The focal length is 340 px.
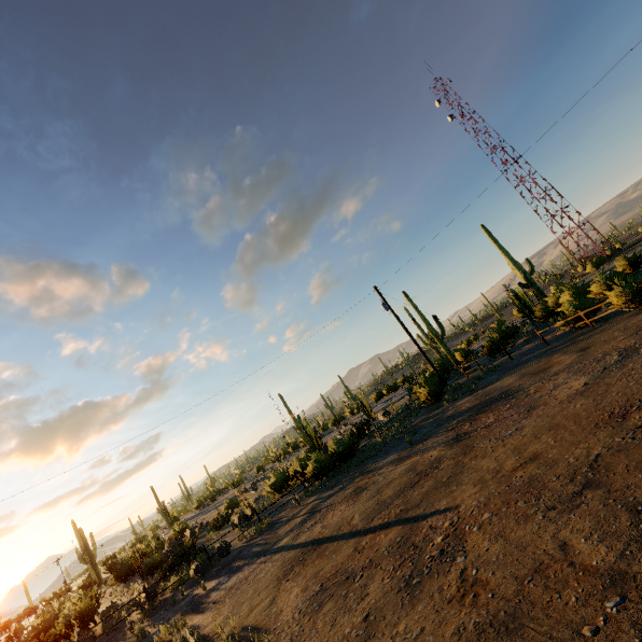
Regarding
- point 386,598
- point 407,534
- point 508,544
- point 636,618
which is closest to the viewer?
point 636,618

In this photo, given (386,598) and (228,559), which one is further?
(228,559)

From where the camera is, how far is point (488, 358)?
27437mm

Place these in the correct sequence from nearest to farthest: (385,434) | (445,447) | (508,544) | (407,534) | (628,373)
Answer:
1. (508,544)
2. (407,534)
3. (628,373)
4. (445,447)
5. (385,434)

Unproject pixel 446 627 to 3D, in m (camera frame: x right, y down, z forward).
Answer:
(1.53, 3.76, 4.12)

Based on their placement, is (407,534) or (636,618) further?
(407,534)

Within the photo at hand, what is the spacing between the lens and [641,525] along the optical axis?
12.4 ft

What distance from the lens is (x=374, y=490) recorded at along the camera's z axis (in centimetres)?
1165

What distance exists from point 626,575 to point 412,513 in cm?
509

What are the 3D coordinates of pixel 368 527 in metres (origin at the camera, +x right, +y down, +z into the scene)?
(1.25, 5.41, 8.83)

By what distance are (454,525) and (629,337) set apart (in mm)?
9246

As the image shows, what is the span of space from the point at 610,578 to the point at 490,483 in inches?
143

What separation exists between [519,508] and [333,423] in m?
71.4

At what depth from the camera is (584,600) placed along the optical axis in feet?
11.1

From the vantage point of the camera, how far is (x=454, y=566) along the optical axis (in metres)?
5.21

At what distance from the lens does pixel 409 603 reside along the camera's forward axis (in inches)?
197

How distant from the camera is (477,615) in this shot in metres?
3.99

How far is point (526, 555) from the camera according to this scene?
4.47 m

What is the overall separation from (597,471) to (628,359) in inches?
213

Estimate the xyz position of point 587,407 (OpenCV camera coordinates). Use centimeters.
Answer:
(580, 193, 748)

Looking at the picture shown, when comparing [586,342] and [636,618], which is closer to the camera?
[636,618]

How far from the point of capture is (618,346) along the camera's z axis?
34.8ft

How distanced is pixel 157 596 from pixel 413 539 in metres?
15.0
